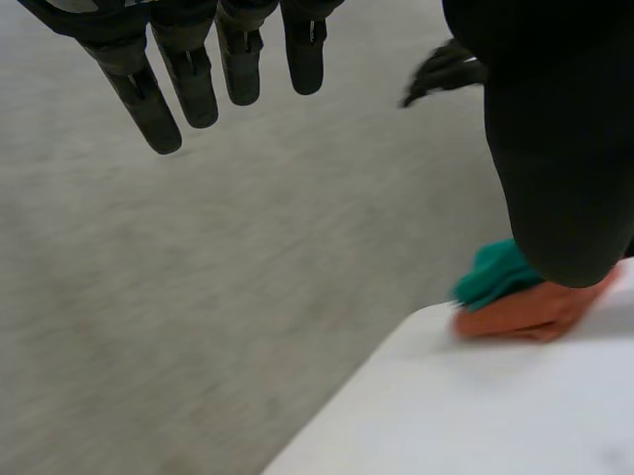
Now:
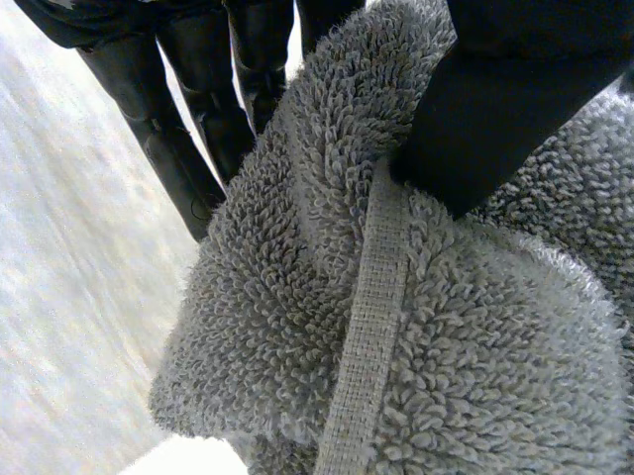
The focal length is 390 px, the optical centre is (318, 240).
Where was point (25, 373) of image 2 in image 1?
out of view
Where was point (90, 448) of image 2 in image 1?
out of view
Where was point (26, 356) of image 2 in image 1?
out of view
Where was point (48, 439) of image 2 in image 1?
out of view
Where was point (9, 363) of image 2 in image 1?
out of view
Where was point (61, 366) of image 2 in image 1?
out of view
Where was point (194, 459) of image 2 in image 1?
out of view
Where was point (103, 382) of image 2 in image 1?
out of view
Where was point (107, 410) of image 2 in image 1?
out of view
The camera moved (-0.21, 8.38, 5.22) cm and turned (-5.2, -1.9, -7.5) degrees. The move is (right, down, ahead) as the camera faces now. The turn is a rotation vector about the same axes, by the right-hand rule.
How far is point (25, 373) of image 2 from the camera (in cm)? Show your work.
Same point in image 1: out of view, so can't triangulate
Depth by eye ≈ 47.9 cm
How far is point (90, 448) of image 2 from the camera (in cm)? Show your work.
Same point in image 1: out of view, so can't triangulate
Depth by eye ≈ 50.5 cm
